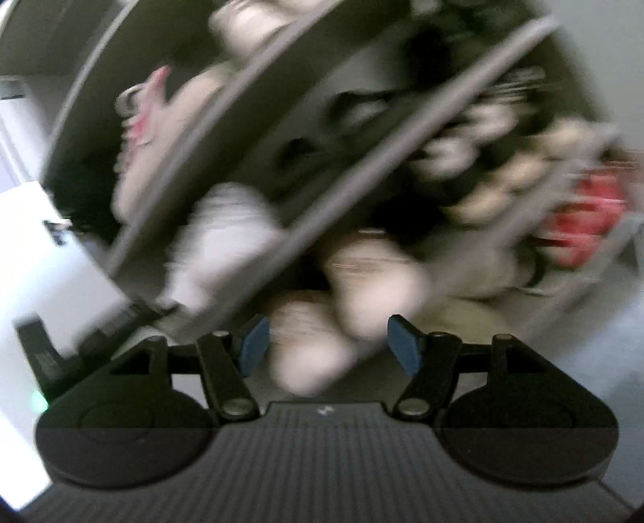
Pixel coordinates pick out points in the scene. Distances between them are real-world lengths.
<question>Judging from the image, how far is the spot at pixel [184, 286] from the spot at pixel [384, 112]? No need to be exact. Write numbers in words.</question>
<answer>Three hundred twenty-four millimetres.</answer>
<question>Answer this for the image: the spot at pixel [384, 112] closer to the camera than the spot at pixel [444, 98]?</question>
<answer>No.</answer>
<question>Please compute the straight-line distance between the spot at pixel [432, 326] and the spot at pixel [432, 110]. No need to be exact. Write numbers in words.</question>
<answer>Three hundred two millimetres.</answer>
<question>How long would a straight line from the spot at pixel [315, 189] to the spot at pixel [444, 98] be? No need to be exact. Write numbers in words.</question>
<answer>One hundred eighty-seven millimetres.</answer>
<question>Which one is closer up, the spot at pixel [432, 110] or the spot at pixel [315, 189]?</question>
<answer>The spot at pixel [432, 110].</answer>
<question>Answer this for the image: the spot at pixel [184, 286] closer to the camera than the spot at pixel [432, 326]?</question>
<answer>Yes.</answer>
